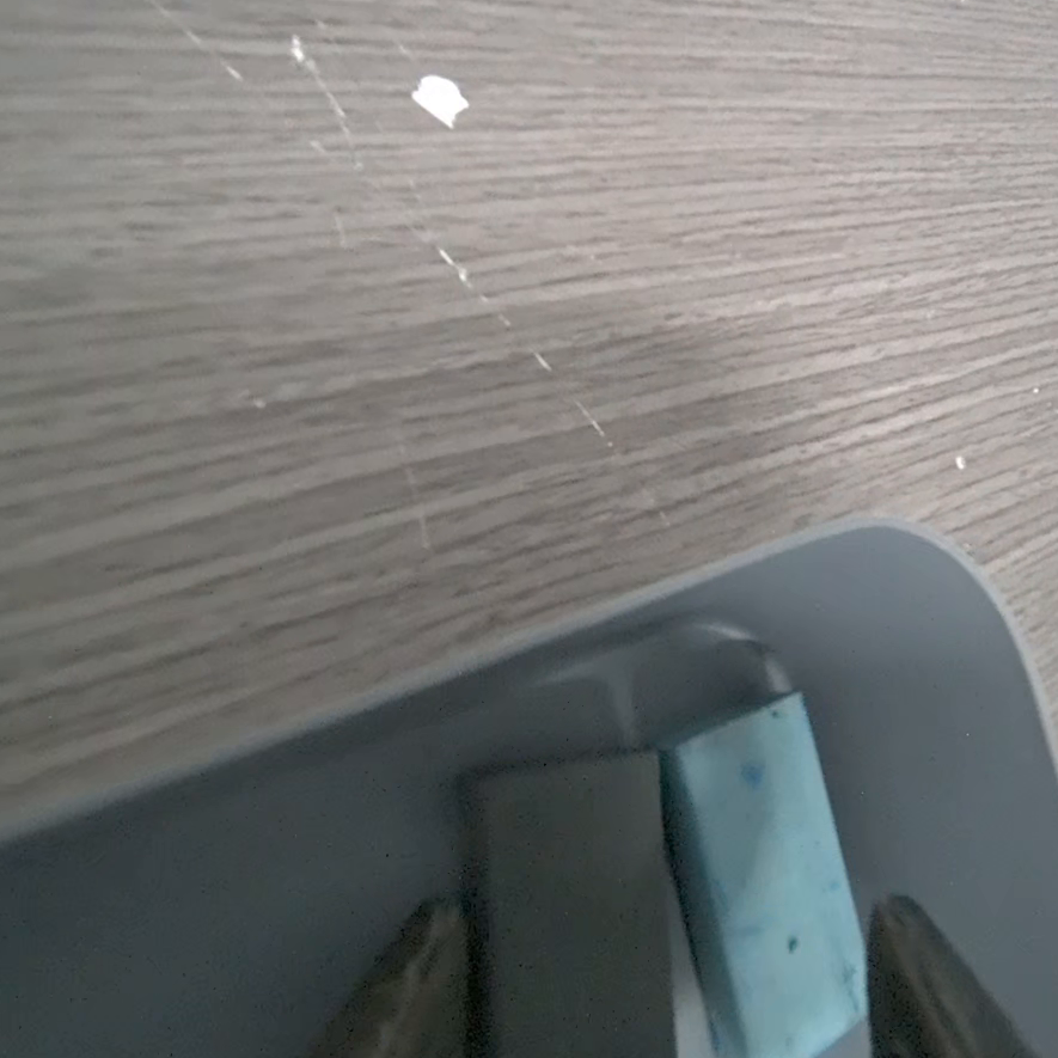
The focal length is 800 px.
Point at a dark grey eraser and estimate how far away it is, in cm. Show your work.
Pixel: (572, 880)
Edge pixels: (477, 990), (670, 981)
Span in pixels = √((670 - 477)² + (990 - 981)²) = 193 px
Actual span ≈ 2.3 cm
Distance from the camera = focal length · actual span / span in pixels = 800 · 2.3 / 193 = 9.5 cm
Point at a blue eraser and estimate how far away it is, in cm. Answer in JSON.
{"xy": [746, 801], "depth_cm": 10.5}
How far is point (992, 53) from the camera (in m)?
0.207
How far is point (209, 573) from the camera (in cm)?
9.3
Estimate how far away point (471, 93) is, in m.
0.124
